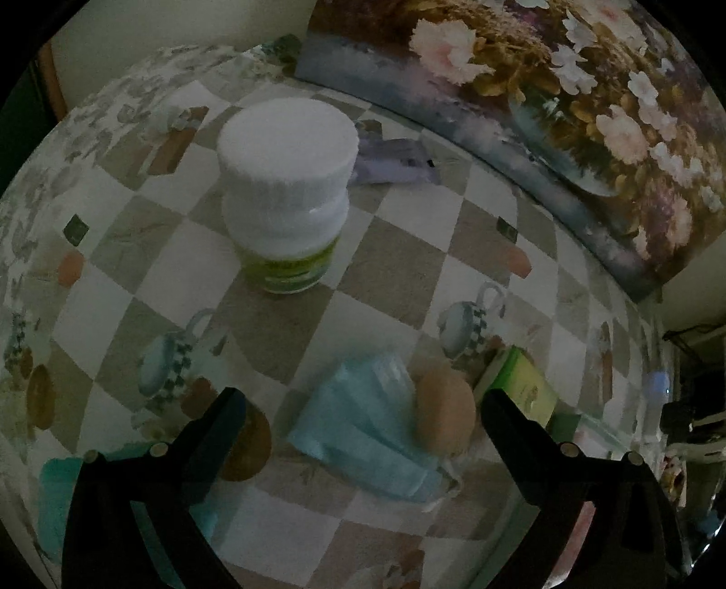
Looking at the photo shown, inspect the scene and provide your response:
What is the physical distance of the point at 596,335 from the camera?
231 millimetres

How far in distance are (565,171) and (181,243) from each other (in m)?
0.37

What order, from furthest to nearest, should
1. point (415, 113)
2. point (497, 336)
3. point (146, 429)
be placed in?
1. point (415, 113)
2. point (497, 336)
3. point (146, 429)

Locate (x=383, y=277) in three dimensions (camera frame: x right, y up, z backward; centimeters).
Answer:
(1.5, 2.3, -18.8)

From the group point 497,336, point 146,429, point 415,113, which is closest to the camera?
point 146,429

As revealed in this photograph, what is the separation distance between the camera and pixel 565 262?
24.5cm

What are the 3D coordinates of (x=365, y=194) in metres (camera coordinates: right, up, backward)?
(0.003, 0.091, -0.205)

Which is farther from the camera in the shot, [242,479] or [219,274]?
[219,274]

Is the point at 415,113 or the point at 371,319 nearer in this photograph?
the point at 371,319

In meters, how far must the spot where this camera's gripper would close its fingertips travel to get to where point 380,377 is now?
0.02

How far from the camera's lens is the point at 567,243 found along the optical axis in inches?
10.15

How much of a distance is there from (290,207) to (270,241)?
23 mm

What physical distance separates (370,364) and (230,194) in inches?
4.23

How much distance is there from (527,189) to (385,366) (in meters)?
0.27

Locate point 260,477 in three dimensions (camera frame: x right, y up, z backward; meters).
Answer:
(-0.060, -0.098, -0.136)

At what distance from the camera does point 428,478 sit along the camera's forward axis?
0.440 ft

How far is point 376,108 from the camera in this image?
0.806ft

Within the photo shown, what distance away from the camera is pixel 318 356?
16.4cm

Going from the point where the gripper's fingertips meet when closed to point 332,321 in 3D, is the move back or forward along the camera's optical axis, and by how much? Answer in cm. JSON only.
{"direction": "forward", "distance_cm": 4.2}

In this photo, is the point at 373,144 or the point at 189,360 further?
the point at 373,144

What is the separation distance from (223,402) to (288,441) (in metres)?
0.06

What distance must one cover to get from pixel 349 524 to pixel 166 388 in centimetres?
14.1

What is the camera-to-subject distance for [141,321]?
0.14 meters

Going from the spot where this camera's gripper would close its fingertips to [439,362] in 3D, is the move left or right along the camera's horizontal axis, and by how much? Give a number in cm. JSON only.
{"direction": "right", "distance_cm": 5.2}

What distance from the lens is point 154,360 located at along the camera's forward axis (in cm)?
13.8

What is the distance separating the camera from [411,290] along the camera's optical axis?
19.1 cm

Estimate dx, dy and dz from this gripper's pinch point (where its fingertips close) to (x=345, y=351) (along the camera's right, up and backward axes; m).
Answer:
(-0.010, 0.010, -0.038)
